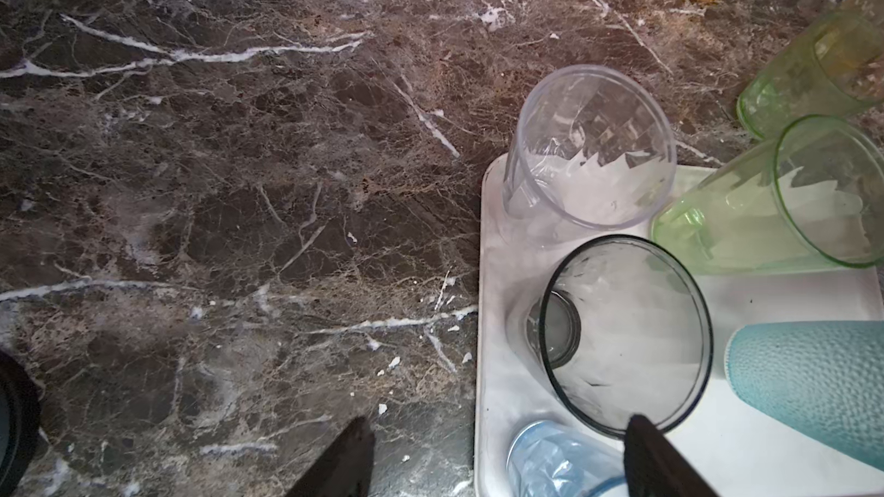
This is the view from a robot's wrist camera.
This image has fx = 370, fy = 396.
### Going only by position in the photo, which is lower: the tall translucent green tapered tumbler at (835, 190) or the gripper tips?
the gripper tips

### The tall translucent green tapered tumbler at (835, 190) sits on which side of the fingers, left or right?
right

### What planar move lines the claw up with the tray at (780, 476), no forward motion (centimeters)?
23.6 cm to the right, 22.3 cm down

